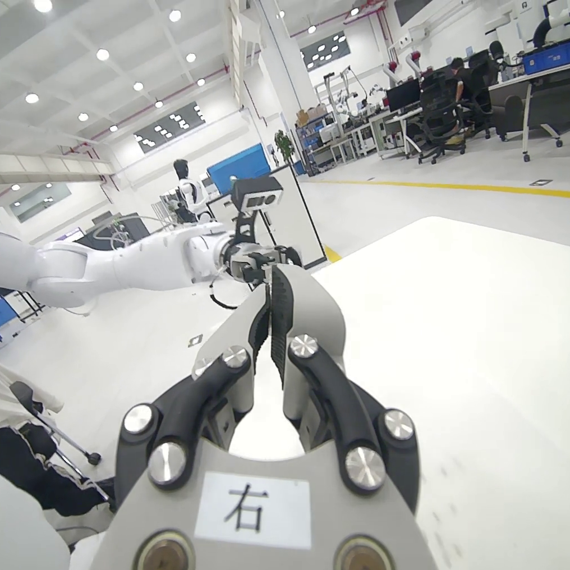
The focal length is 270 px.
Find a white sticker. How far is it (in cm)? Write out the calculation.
Pixel: (268, 499)
Endpoints: (199, 505), (310, 516)
Span in pixels = sqrt((310 - 199)^2 + (516 - 505)^2) = 112 px
Actual span: about 2.5 cm
Distance from the camera = focal length * actual span / span in pixels = 270 * 2.5 / 112 = 6.0 cm
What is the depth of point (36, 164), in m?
5.23
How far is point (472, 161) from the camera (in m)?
2.88
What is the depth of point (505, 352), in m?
0.27
